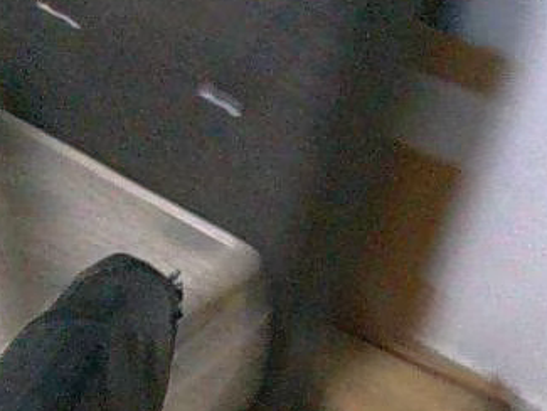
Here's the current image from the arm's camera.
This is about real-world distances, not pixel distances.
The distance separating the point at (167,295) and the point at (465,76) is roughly 36.1 inches.
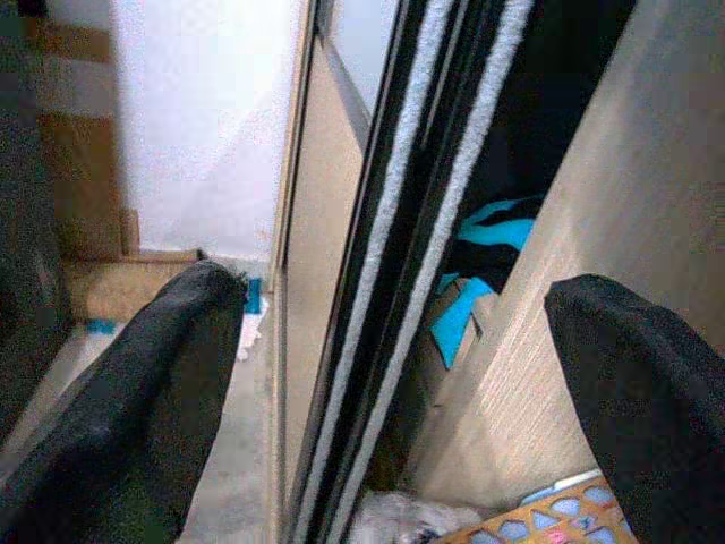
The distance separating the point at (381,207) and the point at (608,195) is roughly 6.6 inches.
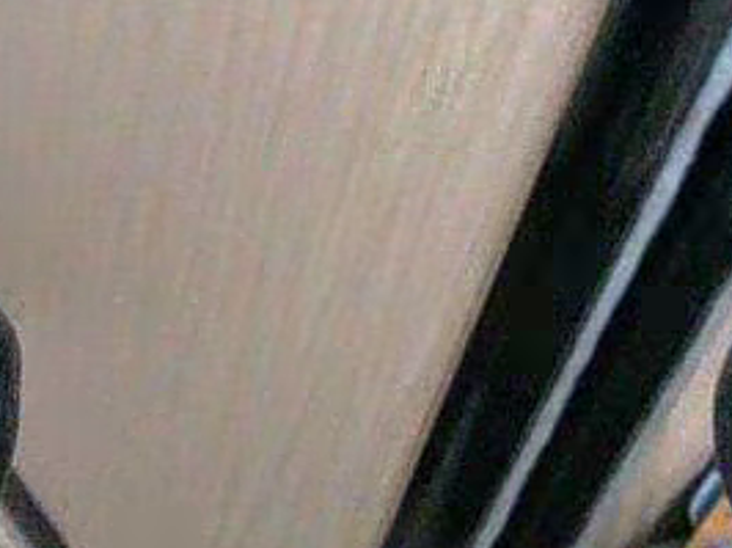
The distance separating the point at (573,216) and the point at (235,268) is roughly 8.1 inches.
